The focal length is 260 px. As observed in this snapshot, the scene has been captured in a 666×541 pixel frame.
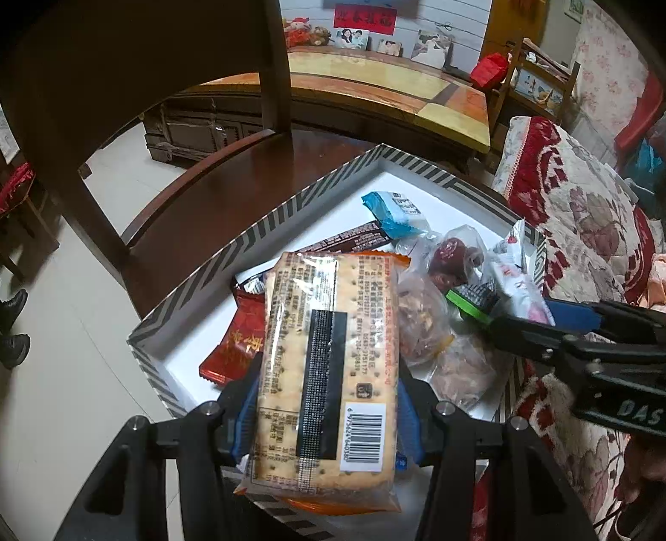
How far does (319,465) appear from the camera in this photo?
73 millimetres

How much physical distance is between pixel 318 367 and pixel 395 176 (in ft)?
0.911

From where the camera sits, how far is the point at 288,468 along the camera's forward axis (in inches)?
2.84

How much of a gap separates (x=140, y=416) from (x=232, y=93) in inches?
33.20

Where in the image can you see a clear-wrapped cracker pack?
[330,337]

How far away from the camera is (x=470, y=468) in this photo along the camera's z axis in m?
0.045

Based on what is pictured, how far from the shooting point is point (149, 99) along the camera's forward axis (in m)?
0.179

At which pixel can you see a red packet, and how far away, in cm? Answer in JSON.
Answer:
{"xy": [241, 342], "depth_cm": 14.2}

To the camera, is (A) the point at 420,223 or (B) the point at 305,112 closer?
(A) the point at 420,223

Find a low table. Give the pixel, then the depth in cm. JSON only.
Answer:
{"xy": [394, 86], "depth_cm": 58.3}

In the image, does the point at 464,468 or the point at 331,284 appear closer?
the point at 464,468

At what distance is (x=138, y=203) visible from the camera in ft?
3.005

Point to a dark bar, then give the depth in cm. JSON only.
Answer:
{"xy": [356, 239], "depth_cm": 22.7}

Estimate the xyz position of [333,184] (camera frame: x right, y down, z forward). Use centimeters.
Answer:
(0.1, -8.6, 25.3)

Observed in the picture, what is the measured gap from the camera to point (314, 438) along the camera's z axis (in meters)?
0.079

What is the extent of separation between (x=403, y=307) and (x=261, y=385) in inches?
3.86

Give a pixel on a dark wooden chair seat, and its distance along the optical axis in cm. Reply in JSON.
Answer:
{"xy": [211, 197], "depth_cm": 27.7}

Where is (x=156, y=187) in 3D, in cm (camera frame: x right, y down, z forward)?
(-81.3, -40.2, 97.1)

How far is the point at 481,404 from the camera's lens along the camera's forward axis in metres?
0.147

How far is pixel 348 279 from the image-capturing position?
0.114m

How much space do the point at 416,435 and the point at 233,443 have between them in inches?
2.19

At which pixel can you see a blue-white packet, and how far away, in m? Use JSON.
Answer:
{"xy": [398, 209], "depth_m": 0.222}

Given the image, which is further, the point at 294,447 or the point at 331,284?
the point at 331,284
